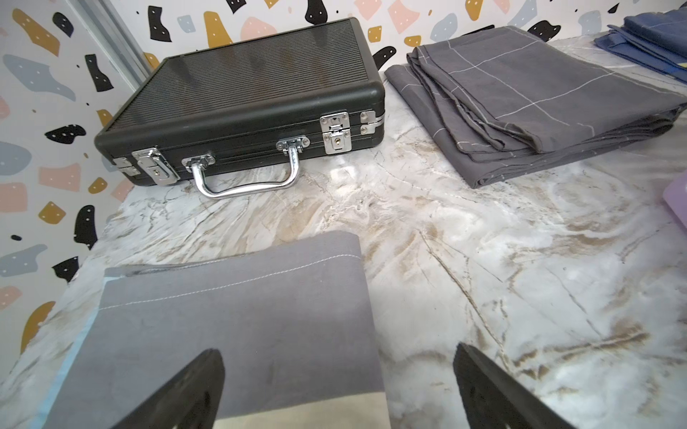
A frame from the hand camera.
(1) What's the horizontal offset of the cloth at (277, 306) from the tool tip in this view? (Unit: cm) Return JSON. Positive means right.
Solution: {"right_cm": -4.6}
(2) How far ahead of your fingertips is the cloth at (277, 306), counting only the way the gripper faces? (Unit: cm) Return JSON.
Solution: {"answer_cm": 6.9}
